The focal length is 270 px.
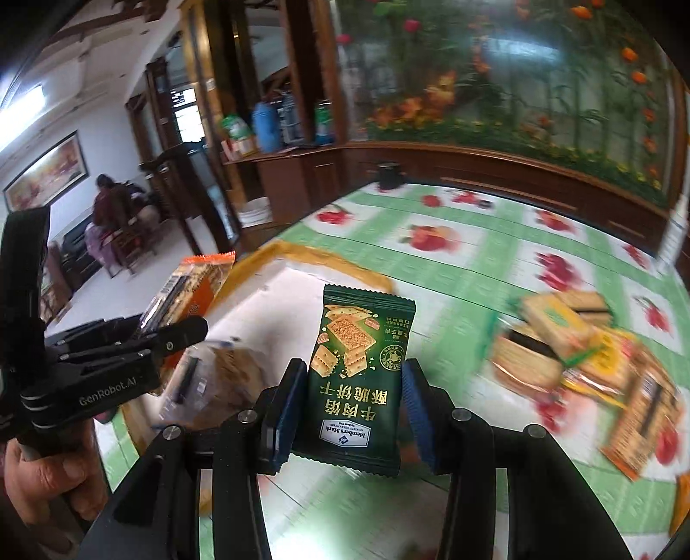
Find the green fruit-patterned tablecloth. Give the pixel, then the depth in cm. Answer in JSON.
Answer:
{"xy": [475, 241], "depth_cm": 37.0}

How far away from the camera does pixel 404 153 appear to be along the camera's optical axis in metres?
1.146

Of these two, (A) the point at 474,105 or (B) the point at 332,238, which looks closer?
(B) the point at 332,238

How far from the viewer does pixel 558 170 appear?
2.485 feet

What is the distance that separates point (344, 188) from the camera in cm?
145.7

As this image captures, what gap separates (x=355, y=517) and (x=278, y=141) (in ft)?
5.924

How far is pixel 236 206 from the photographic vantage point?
196.1 centimetres

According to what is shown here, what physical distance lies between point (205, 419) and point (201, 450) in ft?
0.537

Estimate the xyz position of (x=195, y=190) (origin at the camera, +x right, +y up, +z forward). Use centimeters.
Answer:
(-60.8, 41.3, 83.8)

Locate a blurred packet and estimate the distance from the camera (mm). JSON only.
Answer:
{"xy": [233, 379], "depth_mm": 193}

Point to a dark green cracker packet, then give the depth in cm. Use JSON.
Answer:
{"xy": [358, 371], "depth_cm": 11.7}

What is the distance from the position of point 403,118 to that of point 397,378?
1.332m

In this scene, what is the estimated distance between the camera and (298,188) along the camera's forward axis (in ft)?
4.774

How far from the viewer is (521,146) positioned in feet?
2.788

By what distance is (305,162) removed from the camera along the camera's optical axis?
132.8 centimetres

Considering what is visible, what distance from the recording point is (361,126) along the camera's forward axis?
1229 millimetres

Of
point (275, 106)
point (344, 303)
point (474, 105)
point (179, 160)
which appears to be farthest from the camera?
point (275, 106)

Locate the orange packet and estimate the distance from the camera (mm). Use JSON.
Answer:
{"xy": [190, 289], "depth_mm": 169}

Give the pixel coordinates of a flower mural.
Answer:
(518, 86)

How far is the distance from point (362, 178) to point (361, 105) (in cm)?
42.7

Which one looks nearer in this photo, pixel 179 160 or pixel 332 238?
pixel 332 238

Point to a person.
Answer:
(110, 211)

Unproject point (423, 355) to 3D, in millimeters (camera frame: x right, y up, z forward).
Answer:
(67, -55, 238)
